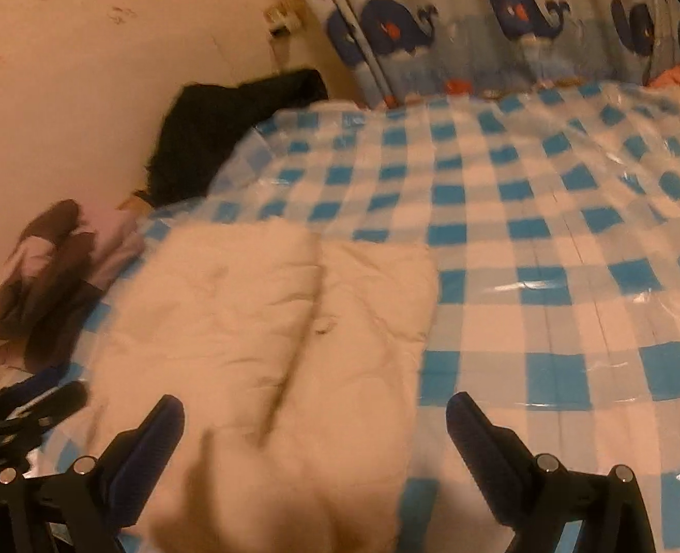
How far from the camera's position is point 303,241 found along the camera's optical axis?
240 millimetres

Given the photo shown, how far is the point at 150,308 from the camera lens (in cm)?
21.8

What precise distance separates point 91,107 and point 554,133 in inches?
44.18

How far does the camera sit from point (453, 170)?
53.0 cm

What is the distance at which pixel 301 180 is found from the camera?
649 millimetres

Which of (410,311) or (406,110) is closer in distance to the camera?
(410,311)

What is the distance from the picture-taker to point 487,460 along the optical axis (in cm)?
7.5

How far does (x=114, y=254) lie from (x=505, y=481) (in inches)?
23.17

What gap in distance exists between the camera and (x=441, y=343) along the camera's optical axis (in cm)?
26.2

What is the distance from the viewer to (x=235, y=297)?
0.206 m

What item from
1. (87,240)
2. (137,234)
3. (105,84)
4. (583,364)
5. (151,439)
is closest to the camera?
(151,439)

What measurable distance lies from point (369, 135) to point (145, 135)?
662mm

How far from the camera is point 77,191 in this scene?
1.964 feet

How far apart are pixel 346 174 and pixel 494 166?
0.977ft

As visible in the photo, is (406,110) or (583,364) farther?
(406,110)

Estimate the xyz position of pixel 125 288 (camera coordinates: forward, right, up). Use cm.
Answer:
(44.2, -35.4, -1.3)

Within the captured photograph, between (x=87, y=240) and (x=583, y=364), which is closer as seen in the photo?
(x=583, y=364)

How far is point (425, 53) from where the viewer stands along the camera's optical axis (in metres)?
0.798

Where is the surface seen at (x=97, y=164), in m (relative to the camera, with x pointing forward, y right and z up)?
(0.643, -0.645, 0.328)

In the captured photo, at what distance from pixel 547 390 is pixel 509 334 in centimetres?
6.3

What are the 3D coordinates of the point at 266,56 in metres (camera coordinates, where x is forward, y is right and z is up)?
(1.003, -0.262, 0.872)

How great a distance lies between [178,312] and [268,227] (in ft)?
0.325

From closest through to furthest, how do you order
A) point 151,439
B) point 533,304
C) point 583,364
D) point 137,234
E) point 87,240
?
point 151,439 → point 583,364 → point 533,304 → point 87,240 → point 137,234
